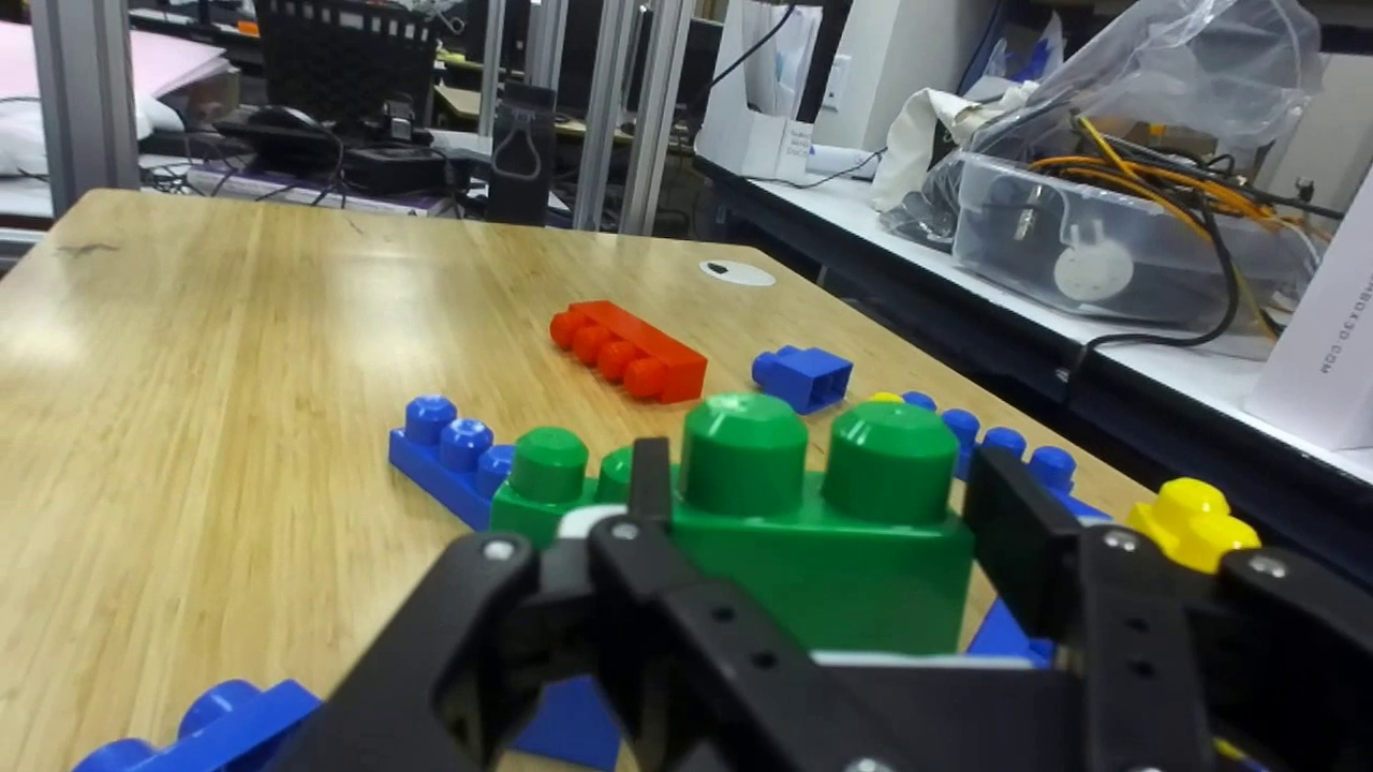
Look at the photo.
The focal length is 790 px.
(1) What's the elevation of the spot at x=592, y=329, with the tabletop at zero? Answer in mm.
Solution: 27 mm
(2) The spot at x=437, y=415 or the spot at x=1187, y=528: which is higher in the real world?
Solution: The spot at x=1187, y=528
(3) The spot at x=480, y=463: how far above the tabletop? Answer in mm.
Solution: 33 mm
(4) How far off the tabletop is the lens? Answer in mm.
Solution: 233 mm
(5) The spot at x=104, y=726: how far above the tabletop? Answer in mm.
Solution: 0 mm
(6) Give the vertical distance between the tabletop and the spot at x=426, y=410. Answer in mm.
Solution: 38 mm
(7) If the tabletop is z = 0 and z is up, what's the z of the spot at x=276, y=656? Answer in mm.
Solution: 0 mm
